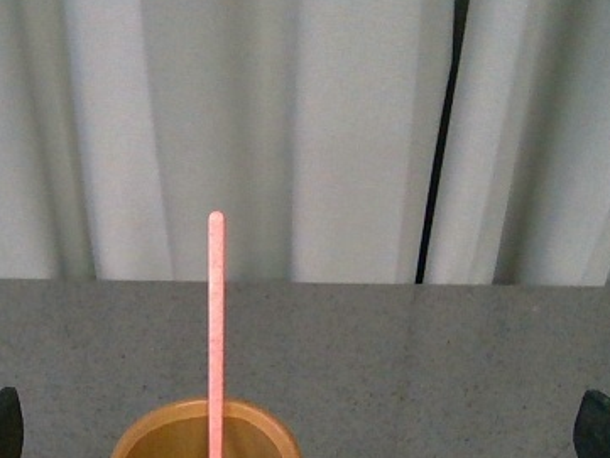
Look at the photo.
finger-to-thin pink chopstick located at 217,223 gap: 19.8 cm
